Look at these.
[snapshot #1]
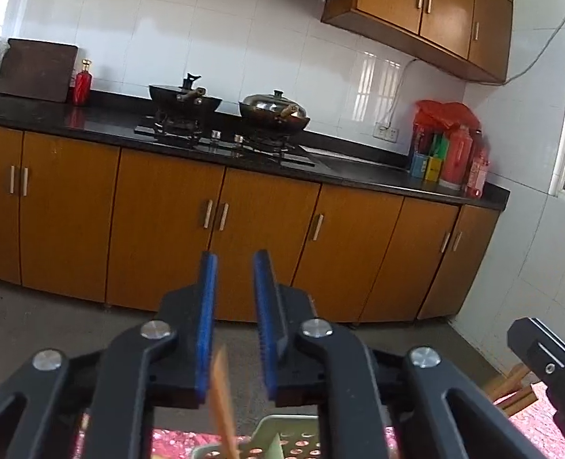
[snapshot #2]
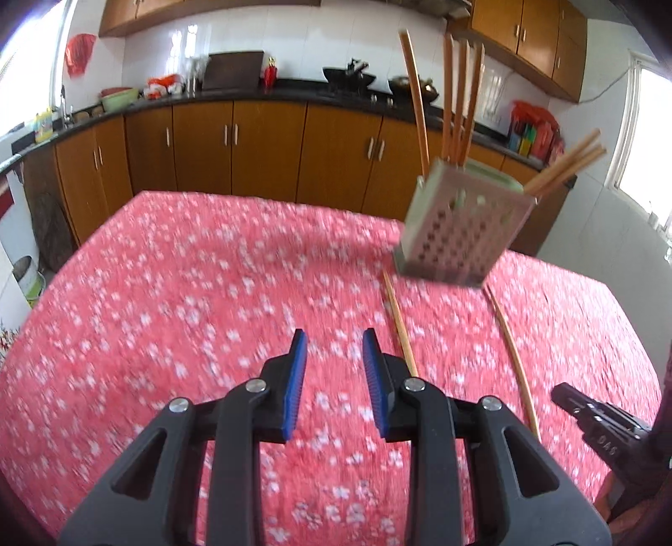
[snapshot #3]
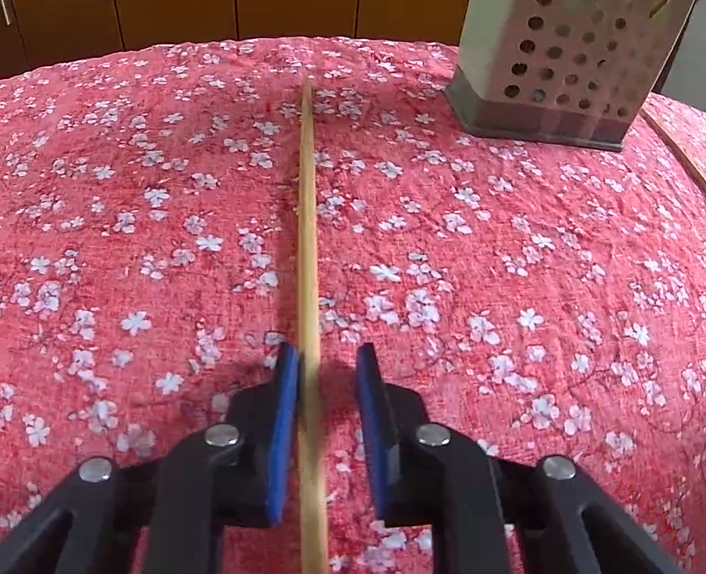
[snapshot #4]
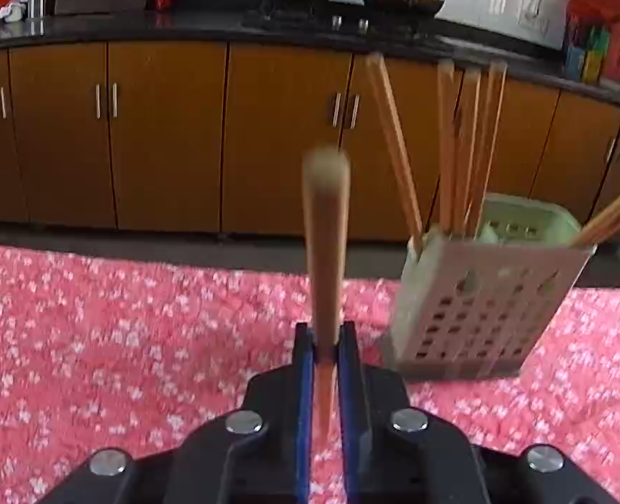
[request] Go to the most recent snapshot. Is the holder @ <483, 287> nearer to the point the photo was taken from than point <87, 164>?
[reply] yep
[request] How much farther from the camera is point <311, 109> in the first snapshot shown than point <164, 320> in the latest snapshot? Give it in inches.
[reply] 56.2 in
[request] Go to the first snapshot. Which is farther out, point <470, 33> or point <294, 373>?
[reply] point <470, 33>
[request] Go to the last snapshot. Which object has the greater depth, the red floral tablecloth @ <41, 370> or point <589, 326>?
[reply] point <589, 326>
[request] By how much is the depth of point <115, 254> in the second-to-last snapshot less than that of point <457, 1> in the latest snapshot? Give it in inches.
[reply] 58.4 in
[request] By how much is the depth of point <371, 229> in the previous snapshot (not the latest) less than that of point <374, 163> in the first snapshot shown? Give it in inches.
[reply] 70.3 in
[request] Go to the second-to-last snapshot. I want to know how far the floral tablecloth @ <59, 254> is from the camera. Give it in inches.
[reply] 5.6 in
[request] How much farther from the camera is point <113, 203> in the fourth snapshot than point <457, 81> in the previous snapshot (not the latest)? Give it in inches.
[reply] 46.9 in
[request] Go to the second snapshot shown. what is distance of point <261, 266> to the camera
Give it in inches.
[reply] 10.6 in
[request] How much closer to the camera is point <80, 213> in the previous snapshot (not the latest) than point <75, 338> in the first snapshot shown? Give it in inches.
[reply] 38.2 in
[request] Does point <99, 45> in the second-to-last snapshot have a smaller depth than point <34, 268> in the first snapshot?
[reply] yep
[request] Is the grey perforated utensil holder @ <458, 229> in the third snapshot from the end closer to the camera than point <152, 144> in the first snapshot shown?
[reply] yep
